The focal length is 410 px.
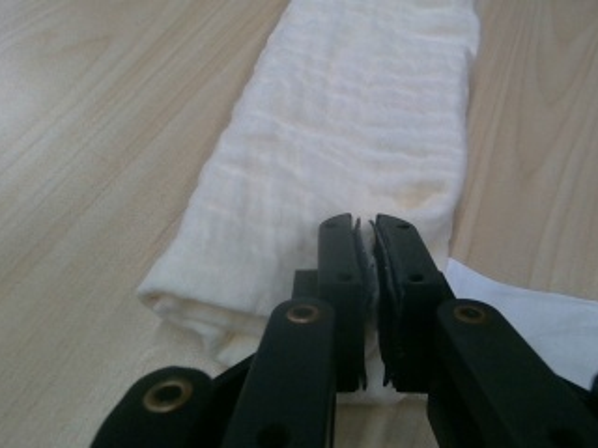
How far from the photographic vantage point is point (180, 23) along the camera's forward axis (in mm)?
172

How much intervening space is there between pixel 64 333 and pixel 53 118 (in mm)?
78

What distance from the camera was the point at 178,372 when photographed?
0.064 meters

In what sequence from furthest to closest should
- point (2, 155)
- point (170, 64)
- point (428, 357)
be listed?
point (170, 64) → point (2, 155) → point (428, 357)

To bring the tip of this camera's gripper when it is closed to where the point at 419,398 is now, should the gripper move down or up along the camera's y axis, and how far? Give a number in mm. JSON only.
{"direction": "down", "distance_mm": 31}

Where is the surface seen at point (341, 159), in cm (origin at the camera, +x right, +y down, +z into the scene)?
(1.3, -2.0, 12.2)

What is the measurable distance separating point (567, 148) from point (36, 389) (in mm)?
182

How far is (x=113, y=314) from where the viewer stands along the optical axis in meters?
0.112

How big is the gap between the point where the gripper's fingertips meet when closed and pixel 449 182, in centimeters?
4.3

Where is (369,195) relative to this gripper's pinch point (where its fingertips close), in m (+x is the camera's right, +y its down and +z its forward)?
(0.003, -0.016, 0.002)

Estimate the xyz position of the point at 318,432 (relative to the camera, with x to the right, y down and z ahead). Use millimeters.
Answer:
(2, 25, 48)

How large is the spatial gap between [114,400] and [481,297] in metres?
0.101

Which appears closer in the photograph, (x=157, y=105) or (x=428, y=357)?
(x=428, y=357)

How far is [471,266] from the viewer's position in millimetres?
120

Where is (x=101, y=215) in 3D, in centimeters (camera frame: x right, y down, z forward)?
(-5.9, -0.3, 12.6)

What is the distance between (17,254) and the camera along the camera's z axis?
4.72 inches

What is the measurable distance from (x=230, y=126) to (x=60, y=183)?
2.21 inches

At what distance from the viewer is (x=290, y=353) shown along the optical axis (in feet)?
0.204

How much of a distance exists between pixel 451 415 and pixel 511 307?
0.198 ft

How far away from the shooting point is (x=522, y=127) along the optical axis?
0.148 meters

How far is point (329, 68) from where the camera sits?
15.5 centimetres

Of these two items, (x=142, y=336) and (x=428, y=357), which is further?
(x=142, y=336)

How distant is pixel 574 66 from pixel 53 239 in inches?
8.20

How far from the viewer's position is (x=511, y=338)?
2.45 inches

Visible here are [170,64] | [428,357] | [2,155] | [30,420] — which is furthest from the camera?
[170,64]

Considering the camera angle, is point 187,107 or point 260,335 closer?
point 260,335

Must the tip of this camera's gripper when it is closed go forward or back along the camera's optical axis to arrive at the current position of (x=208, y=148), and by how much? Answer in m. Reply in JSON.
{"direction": "forward", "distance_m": 0.027}
